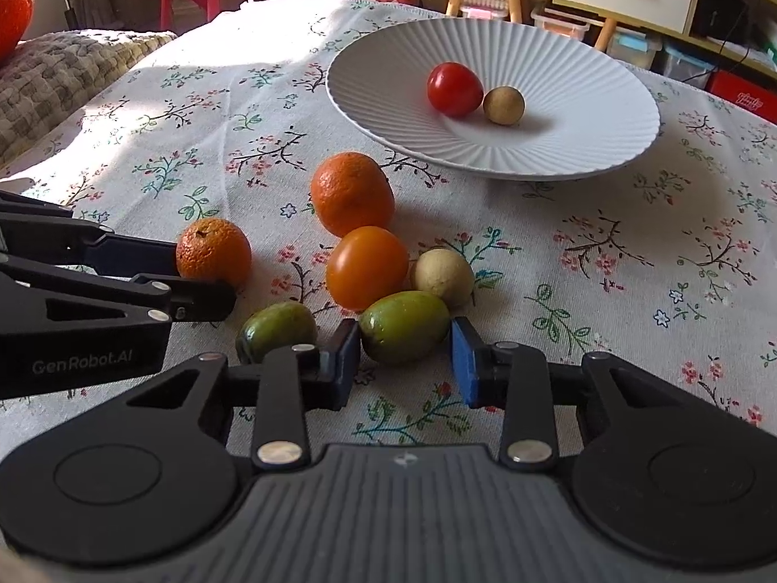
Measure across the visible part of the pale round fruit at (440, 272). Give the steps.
Physical span ≈ 2.6 cm
Opposite edges: (417, 260), (472, 290)
Span in the image = √((472 - 417)² + (290 - 260)²) = 63 px
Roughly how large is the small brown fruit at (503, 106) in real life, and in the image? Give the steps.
Physical span ≈ 2.8 cm
Opposite edges: (482, 106), (525, 106)
Span in the image = 525 - 482 = 43 px
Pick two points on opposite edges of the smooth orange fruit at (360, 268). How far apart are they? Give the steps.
Physical span ≈ 3.6 cm
Opposite edges: (326, 287), (404, 245)
Span in the image = √((404 - 326)² + (287 - 245)²) = 89 px
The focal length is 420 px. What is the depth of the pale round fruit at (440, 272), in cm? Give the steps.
Distance from the camera = focal length · physical span / span in the image = 420 · 2.6 / 63 = 17.3 cm
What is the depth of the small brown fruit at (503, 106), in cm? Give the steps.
Distance from the camera = focal length · physical span / span in the image = 420 · 2.8 / 43 = 27.3 cm
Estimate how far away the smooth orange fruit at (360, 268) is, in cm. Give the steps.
Distance from the camera = focal length · physical span / span in the image = 420 · 3.6 / 89 = 17.0 cm
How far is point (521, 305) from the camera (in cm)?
17.6
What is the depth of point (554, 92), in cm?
28.0
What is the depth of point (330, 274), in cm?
17.3
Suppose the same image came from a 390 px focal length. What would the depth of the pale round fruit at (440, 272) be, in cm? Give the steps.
Distance from the camera = focal length · physical span / span in the image = 390 · 2.6 / 63 = 16.1 cm
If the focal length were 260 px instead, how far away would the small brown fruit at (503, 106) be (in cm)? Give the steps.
Distance from the camera = focal length · physical span / span in the image = 260 · 2.8 / 43 = 16.9 cm
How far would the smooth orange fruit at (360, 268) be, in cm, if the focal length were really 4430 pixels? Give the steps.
Distance from the camera = focal length · physical span / span in the image = 4430 · 3.6 / 89 = 179.2 cm
